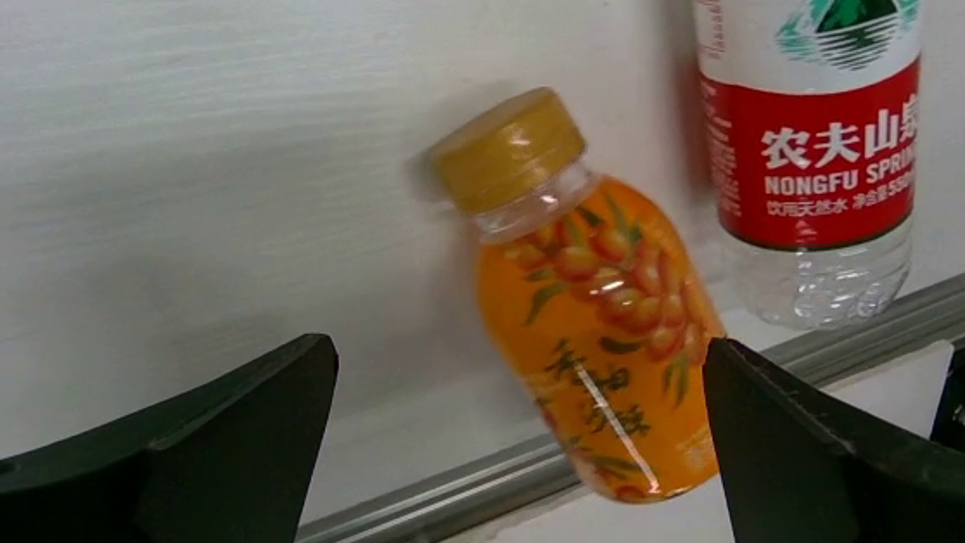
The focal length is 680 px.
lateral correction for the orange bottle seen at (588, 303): 0.017 meters to the right
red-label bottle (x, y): (811, 113)
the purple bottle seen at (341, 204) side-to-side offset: can't see any purple bottle
